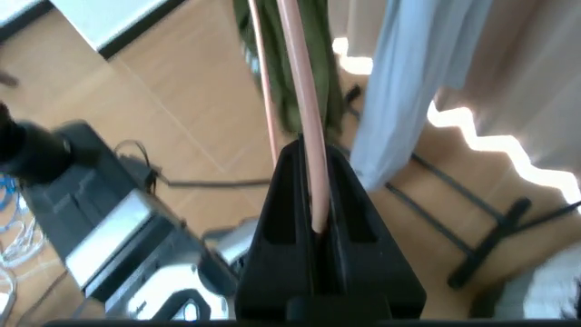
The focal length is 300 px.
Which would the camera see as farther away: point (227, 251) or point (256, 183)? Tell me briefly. Between point (256, 183) and point (227, 251), the one that lies farther from the camera is point (256, 183).
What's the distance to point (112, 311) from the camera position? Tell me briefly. The range from the camera to point (112, 311) is 37.8 cm.
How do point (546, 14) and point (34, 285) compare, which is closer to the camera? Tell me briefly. Between point (546, 14) and point (34, 285), the one more in the foreground is point (546, 14).
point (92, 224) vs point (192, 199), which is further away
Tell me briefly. Of the two, point (92, 224) and point (192, 199), the farther is point (192, 199).
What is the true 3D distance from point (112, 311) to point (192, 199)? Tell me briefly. Straight-line distance, point (112, 311) to point (192, 199): 87.3 cm.
